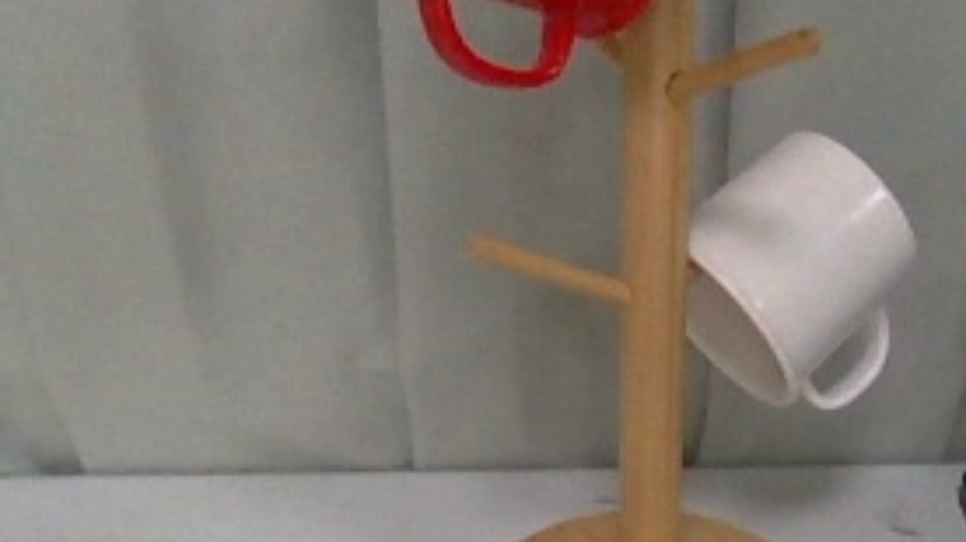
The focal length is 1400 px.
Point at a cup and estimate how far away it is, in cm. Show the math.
Position in the image: (799, 250)
Opposite edges: (715, 365), (888, 192)
Span in the image = √((888 - 715)² + (365 - 192)²) = 245 px
True span ≈ 8.4 cm
Depth = focal length × true span / span in the image = 1400 × 8.4 / 245 = 48.0 cm
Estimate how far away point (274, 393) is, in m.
0.577
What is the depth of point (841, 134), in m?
0.511
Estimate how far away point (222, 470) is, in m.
0.613
